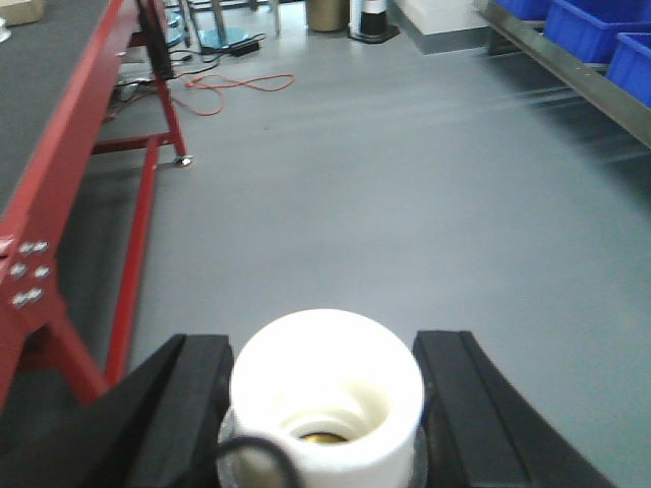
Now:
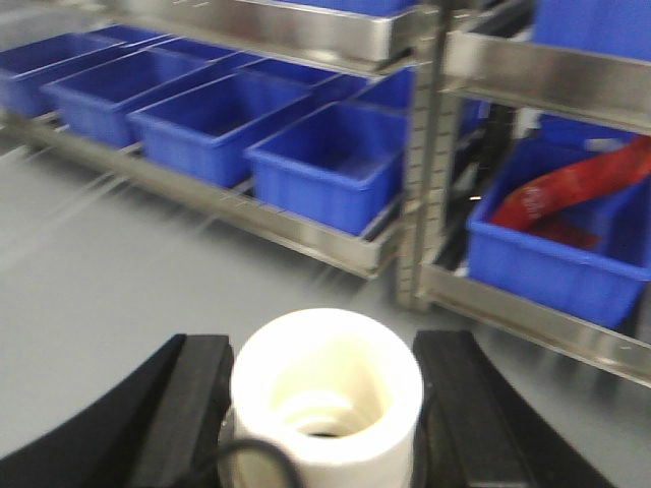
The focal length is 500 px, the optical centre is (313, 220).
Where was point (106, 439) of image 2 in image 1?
on the gripper
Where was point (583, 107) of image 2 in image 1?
out of view
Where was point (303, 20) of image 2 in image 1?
out of view
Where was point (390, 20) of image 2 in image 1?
out of view
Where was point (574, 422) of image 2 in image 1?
out of view
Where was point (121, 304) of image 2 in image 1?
[254, 222]
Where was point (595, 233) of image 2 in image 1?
out of view
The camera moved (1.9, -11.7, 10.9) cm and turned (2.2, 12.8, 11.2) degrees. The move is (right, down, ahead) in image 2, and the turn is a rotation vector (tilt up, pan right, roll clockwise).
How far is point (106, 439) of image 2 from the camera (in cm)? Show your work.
Match in image 1: it moves with the camera, so can't triangulate
Depth by eye ≈ 7.9 cm
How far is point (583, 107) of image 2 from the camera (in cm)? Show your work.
Match in image 1: out of view, so can't triangulate
Depth by eye ≈ 78.7 cm
